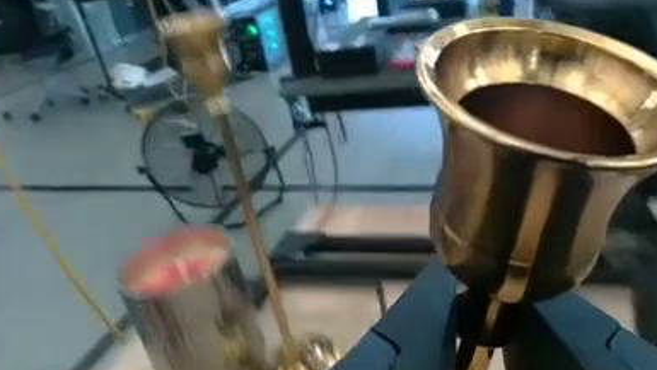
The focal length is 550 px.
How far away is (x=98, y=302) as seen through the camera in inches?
93.28

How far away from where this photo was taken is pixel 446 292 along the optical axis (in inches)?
3.37

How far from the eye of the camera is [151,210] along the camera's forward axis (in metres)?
3.02

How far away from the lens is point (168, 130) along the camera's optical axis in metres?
2.68

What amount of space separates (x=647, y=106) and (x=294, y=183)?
9.510 feet

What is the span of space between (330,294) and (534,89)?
626 mm

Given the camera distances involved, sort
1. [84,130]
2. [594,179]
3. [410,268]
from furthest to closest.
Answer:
[84,130] → [410,268] → [594,179]

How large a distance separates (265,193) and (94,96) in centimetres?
268.5

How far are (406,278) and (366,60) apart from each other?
464 millimetres

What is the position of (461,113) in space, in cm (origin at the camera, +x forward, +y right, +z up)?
(6.6, 1.6, 0.9)

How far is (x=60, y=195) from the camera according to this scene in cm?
337.6

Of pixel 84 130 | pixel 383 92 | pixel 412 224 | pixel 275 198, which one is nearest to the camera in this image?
pixel 412 224

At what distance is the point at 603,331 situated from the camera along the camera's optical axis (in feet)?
0.22

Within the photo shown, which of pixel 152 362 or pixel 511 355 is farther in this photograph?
pixel 152 362

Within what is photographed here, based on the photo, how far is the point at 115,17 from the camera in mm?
4940

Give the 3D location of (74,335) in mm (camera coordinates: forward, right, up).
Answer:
(2190, -914, -549)

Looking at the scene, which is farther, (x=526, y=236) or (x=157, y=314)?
(x=157, y=314)

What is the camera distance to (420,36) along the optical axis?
3.751 ft

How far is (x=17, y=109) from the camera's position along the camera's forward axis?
16.275 feet

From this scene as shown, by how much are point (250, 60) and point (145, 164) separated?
7.553 ft

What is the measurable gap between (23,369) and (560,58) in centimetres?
234.0

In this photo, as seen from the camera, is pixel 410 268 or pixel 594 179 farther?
pixel 410 268

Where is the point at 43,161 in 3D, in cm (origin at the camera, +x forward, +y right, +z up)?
(386.9, -180.0, 15.6)
